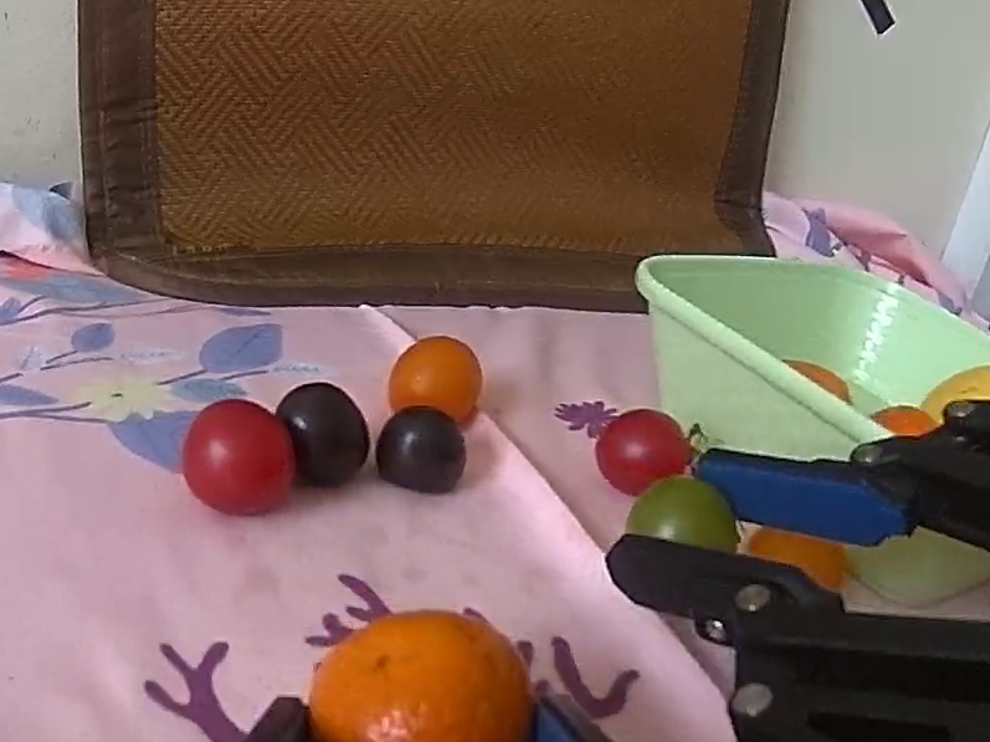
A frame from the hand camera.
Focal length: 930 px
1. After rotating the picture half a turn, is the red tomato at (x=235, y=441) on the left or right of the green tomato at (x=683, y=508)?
right
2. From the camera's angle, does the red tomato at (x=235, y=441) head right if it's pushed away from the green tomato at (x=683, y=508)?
no
